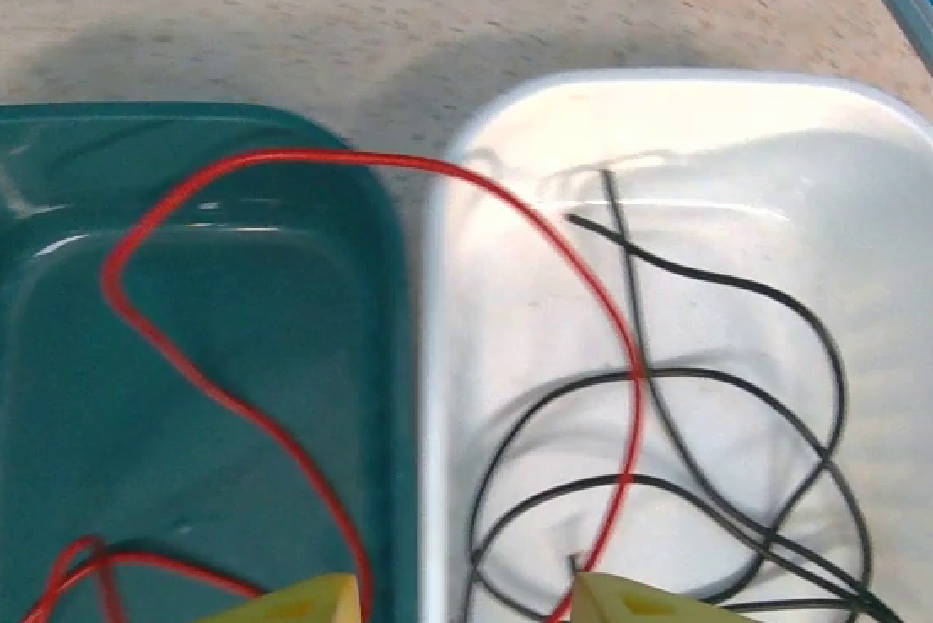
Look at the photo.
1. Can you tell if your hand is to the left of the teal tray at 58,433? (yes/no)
No
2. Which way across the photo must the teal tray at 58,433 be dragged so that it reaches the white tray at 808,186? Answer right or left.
Right
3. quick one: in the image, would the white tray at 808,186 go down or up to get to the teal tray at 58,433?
Down
